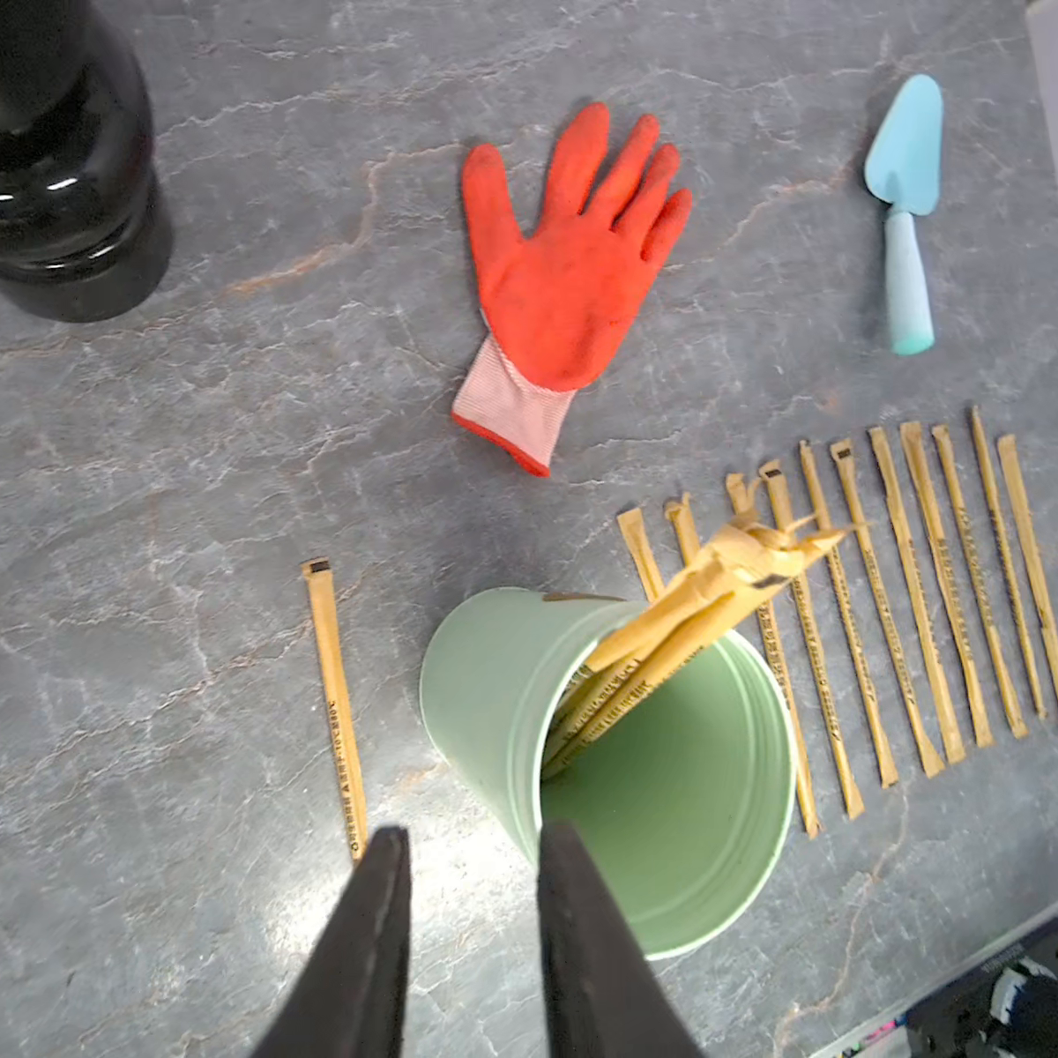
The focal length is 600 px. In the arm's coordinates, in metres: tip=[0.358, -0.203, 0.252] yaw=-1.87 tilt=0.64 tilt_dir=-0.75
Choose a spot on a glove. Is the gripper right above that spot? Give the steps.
Glove: at (564, 284)
Going straight down, the gripper lands at: (329, 669)
Gap right in the picture ≈ 0.134 m
Gap up in the picture ≈ 0.210 m
Picture right, in the arm's axes = (cos(yaw), sin(yaw)) = (cos(-1.87), sin(-1.87)) = (-0.295, -0.956)
Picture up, in the arm's axes = (-sin(yaw), cos(yaw)) = (0.956, -0.295)
Move = gap right * picture right + gap up * picture up = 0.134 * (-0.295, -0.956) + 0.210 * (0.956, -0.295) = (0.161, -0.190) m
Goal = tip + move = (0.358, -0.203) + (0.161, -0.190) = (0.519, -0.393) m
Length of the move = sqrt(0.161^2 + (-0.190)^2) = 0.249 m
Lined up (within 0.02 m)? 0.249 >= 0.02, so no
